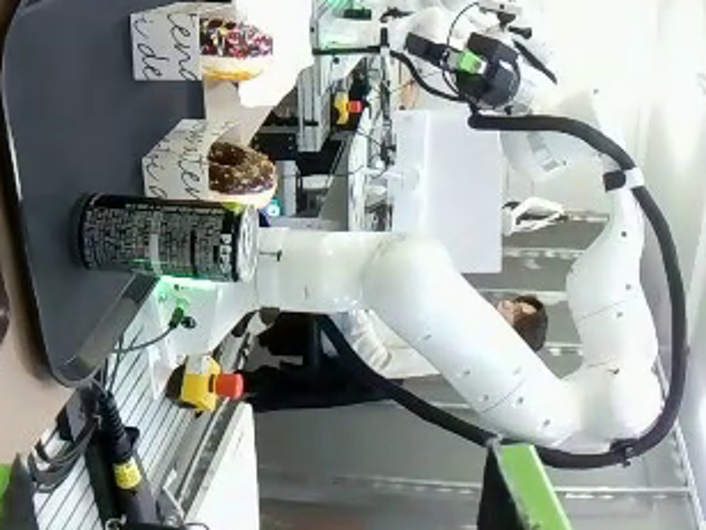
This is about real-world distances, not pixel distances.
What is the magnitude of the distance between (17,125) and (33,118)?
2.1 centimetres

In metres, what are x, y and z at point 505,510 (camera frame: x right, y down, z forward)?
(0.022, 0.035, 0.113)

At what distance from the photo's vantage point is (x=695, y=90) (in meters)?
3.186

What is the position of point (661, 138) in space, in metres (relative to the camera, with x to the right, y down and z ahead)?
(1.412, -0.554, 3.568)

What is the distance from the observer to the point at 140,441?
3.602ft

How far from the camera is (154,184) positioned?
652mm

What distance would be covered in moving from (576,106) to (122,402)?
0.704 metres

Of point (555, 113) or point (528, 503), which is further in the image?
point (555, 113)

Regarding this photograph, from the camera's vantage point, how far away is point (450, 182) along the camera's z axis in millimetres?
2306

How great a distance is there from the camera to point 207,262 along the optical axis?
0.520 m

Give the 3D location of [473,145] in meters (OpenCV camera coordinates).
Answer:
(0.346, -0.334, 2.316)

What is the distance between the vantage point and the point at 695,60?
10.417 feet

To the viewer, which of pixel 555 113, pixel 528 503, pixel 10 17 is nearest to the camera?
pixel 528 503

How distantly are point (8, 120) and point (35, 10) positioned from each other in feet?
0.238

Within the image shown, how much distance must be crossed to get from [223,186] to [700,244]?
9.492 feet

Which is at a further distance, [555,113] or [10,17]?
[555,113]

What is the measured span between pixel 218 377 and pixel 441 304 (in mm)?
367

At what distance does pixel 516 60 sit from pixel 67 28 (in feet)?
2.173

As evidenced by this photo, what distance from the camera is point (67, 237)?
51.4 centimetres

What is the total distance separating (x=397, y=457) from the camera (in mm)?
3097

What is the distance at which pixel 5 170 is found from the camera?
1.389 ft

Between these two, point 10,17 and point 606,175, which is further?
point 606,175

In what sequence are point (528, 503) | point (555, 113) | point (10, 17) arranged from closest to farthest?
point (528, 503)
point (10, 17)
point (555, 113)
